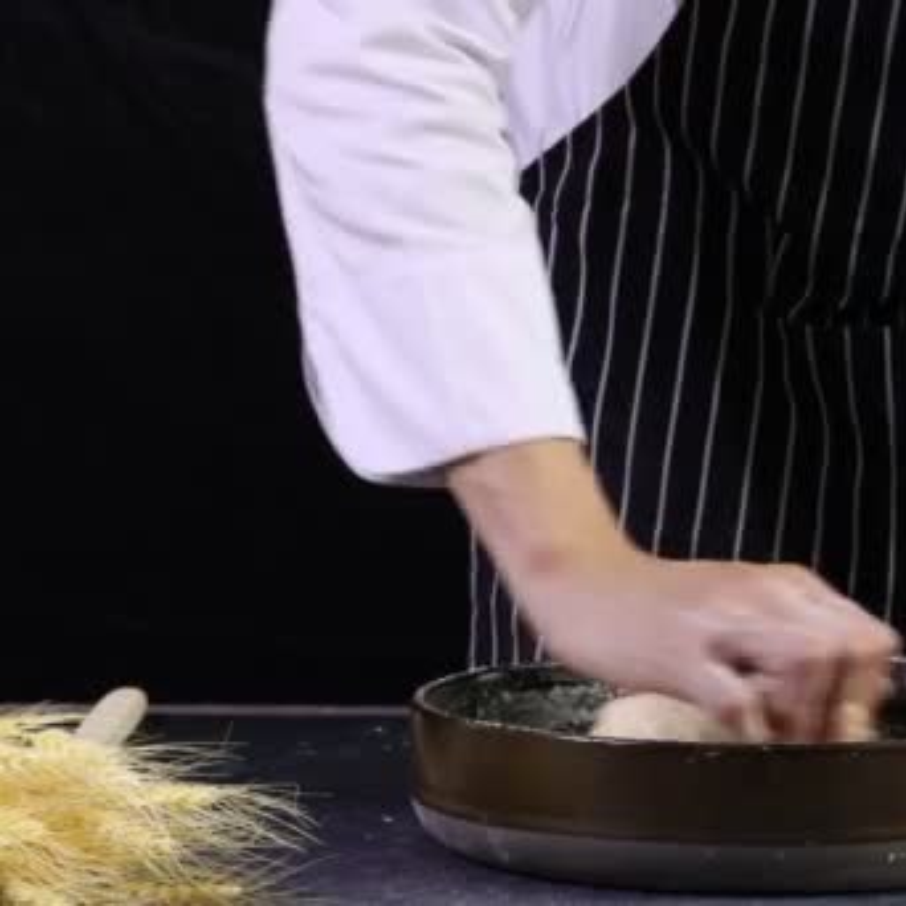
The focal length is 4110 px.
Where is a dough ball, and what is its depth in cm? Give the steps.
Pixel: (658, 721)
Opposite edges: (600, 713), (737, 737)
Size in the image = √((737 − 600)² + (737 − 713)²) = 139 px
True size ≈ 6.5 cm
Distance from the camera = focal length × true size ÷ size in the image = 4110 × 6.5 ÷ 139 = 192.2 cm
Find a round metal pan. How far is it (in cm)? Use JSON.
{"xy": [764, 796], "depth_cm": 172.8}
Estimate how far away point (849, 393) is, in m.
2.360
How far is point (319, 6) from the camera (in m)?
2.057
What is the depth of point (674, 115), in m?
2.323
